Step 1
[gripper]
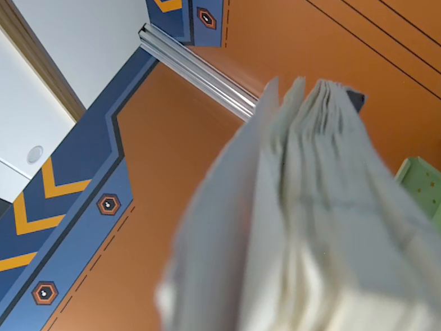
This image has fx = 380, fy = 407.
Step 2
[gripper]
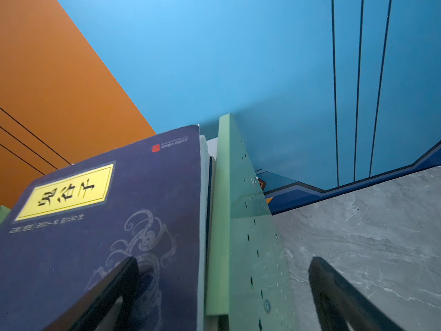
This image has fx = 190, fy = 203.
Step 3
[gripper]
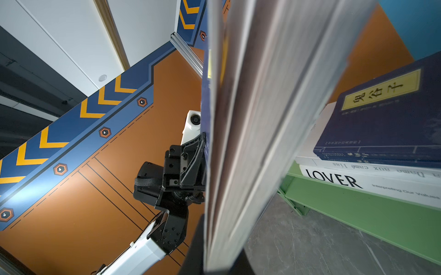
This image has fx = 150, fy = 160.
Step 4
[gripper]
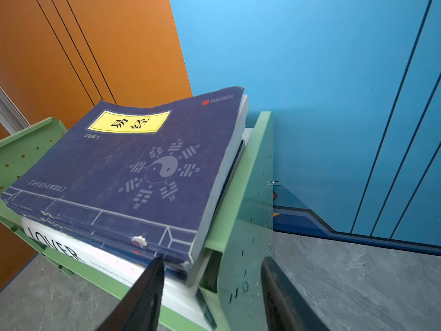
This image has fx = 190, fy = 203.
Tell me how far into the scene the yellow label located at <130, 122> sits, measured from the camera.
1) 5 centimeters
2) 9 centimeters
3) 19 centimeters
3) 19 centimeters
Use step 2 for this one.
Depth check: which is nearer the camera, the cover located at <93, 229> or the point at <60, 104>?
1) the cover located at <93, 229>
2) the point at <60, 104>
1) the cover located at <93, 229>
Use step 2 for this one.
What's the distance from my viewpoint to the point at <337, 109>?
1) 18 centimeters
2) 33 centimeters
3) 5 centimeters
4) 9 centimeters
2) 33 centimeters
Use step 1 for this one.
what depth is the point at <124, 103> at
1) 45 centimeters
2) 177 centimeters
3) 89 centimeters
3) 89 centimeters
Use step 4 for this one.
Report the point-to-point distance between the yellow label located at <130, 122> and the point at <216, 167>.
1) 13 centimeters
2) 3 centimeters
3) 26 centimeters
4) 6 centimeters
1) 13 centimeters
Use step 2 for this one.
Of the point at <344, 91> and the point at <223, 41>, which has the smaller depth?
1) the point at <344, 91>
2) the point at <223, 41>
2) the point at <223, 41>
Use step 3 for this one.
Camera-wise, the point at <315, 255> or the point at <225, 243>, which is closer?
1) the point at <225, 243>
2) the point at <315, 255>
1) the point at <225, 243>
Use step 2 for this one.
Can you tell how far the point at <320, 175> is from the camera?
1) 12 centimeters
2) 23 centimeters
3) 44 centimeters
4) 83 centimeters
3) 44 centimeters
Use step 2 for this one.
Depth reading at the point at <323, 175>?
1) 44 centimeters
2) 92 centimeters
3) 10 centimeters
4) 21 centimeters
1) 44 centimeters
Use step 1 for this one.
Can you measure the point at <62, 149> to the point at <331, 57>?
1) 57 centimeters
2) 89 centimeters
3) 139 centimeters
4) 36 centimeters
1) 57 centimeters
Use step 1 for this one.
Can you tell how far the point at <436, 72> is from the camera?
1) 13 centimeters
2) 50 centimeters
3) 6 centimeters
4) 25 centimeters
2) 50 centimeters
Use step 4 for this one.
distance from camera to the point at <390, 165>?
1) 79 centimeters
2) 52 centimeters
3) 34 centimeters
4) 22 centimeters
3) 34 centimeters
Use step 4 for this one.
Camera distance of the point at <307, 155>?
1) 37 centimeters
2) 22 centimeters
1) 37 centimeters
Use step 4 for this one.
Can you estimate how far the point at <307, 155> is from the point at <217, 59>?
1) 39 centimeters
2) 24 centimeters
2) 24 centimeters
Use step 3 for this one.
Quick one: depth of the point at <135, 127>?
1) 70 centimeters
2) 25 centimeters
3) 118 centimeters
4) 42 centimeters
1) 70 centimeters
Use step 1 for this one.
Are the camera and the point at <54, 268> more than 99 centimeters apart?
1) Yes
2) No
2) No
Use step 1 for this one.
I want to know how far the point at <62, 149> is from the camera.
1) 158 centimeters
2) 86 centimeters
2) 86 centimeters
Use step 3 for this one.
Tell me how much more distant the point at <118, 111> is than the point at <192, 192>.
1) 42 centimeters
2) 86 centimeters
1) 42 centimeters
